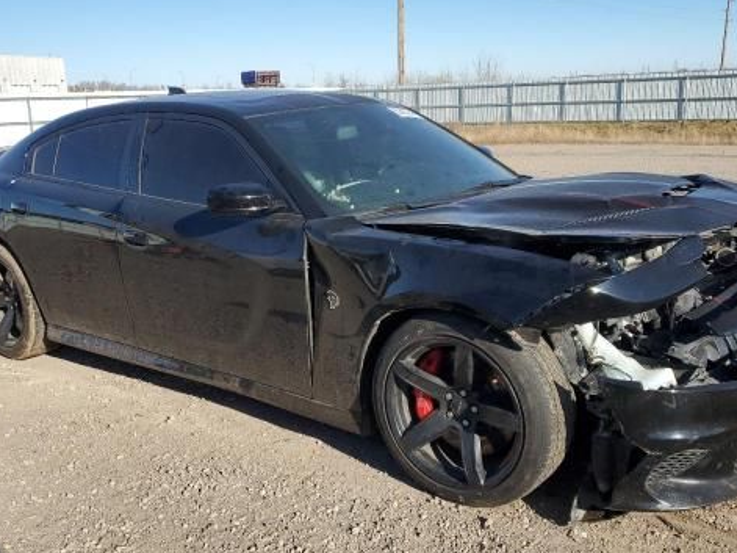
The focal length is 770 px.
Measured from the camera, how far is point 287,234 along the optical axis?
11.1 feet

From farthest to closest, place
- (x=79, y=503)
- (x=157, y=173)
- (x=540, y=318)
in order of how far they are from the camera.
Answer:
(x=157, y=173) → (x=79, y=503) → (x=540, y=318)

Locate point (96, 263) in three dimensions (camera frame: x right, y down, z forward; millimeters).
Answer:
(-1514, -69, 4282)

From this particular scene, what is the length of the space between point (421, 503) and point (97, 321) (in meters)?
2.30

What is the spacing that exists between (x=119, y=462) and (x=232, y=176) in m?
1.48

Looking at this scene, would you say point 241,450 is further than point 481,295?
Yes

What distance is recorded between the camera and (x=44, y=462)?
146 inches

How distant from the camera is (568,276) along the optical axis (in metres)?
2.60

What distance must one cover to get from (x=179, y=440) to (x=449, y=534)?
1577mm

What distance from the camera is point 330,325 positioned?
328 cm

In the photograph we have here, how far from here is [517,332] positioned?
9.12 feet

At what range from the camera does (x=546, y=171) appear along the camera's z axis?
16013 mm

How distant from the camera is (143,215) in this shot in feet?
13.1

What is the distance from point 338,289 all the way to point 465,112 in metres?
30.9

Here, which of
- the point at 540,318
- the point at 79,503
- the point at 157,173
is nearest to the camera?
the point at 540,318

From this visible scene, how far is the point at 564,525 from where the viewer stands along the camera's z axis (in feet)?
9.73

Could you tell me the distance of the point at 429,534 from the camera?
294cm

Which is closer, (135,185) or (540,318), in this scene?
(540,318)

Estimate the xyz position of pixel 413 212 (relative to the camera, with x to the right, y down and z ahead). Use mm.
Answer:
(200, -282, 3417)

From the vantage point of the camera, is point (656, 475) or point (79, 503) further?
point (79, 503)

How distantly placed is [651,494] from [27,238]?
3.85 metres

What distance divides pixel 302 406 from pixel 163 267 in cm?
104

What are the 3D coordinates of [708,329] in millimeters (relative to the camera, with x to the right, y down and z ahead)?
(1201, 189, 2736)
